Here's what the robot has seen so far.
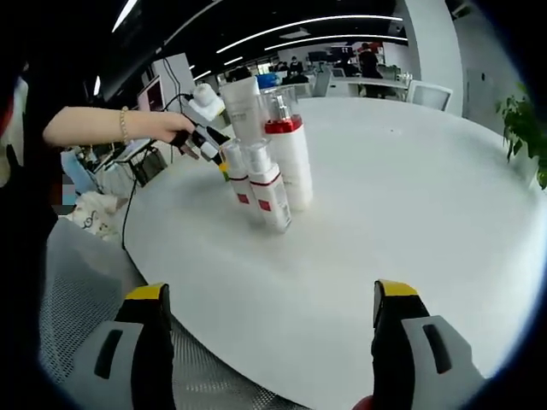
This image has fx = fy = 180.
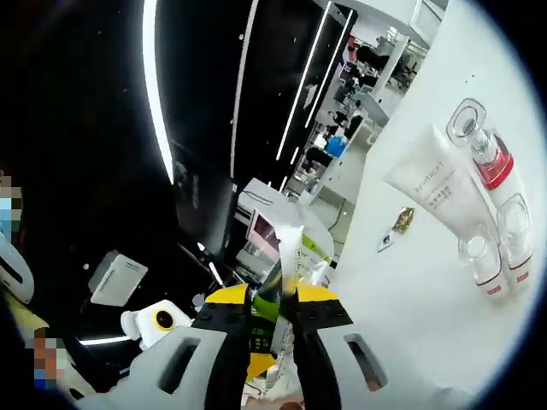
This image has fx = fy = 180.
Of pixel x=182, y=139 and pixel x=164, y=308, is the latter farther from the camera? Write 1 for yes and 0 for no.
0
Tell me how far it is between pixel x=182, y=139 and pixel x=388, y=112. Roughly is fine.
Just about 2.76 m.
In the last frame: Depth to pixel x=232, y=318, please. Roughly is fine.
I'd say 0.07 m.
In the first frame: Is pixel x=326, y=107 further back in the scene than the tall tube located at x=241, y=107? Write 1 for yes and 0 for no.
1
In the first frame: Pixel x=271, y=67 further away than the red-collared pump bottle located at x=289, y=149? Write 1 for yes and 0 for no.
1
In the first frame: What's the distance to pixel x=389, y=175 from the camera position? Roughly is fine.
Around 0.27 m.
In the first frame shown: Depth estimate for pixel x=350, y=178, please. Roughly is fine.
0.29 m or so.
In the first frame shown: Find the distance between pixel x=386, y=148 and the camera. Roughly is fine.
It's roughly 0.34 m from the lens.
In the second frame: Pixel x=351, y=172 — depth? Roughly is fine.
About 2.50 m.
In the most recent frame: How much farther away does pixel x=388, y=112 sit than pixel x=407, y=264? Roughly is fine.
Looks like 1.28 m.
